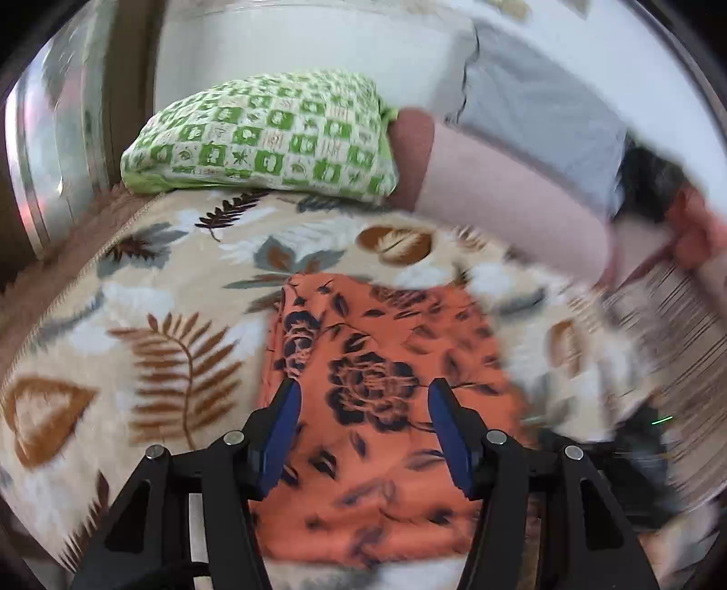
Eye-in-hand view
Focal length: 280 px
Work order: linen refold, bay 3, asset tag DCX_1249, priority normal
The green checked pillow at 273,136 is how far from the folded orange floral cloth at 386,363 (mm)?
That's roughly 388 millimeters.
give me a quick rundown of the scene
A black gripper is over a soft surface covered in a cream fabric with leaf prints, with a folded orange floral cloth lying in front of it. A green and white checked pillow sits at the back, next to a pinkish padded edge. The right side is blurry, with some dark and striped things that are hard to make out.
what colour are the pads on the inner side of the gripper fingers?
The pads are dark blue.
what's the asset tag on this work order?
The asset tag is DCX_1249.
Can you see whether the green checked pillow at 273,136 or the folded orange floral cloth at 386,363 is farther from the camera?
The more distant is the green checked pillow.
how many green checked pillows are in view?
There is one green checked pillow.
